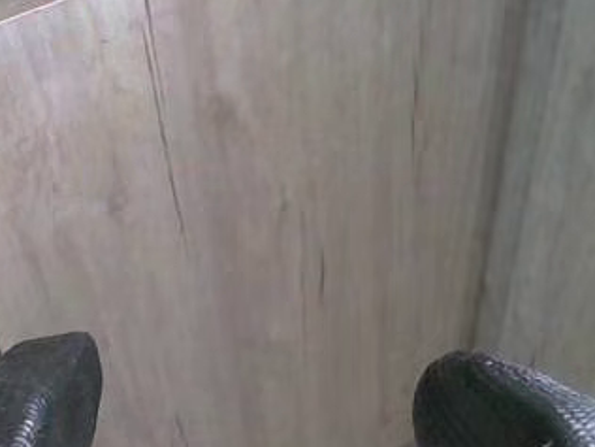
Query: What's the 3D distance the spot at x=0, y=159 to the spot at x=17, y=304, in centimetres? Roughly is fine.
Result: 10cm
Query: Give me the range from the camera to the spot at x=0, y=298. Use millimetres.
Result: 455mm
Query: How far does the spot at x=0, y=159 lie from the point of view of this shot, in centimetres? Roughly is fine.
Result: 42cm
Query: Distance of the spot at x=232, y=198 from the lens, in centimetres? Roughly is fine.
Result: 54cm
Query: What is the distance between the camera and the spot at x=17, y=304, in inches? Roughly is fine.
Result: 18in
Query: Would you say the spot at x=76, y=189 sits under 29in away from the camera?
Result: Yes
